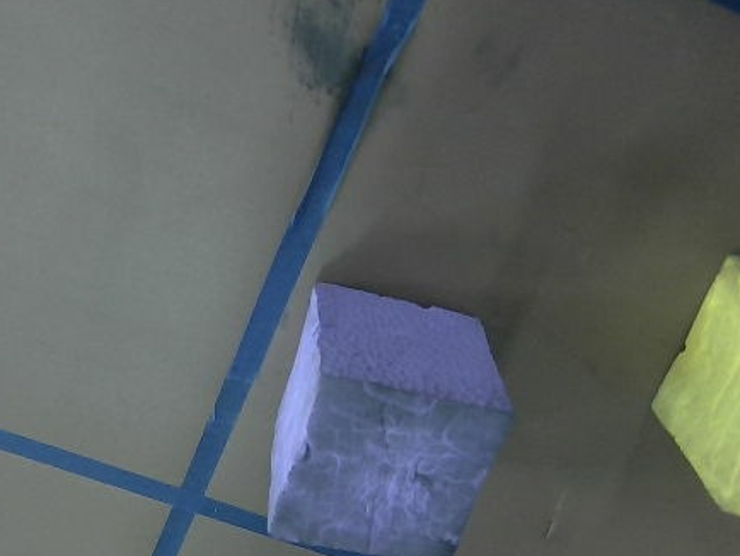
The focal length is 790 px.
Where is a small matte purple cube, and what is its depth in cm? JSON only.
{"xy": [384, 427], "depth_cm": 22.5}
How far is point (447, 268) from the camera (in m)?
0.263
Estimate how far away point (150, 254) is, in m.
0.266
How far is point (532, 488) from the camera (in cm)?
30.6
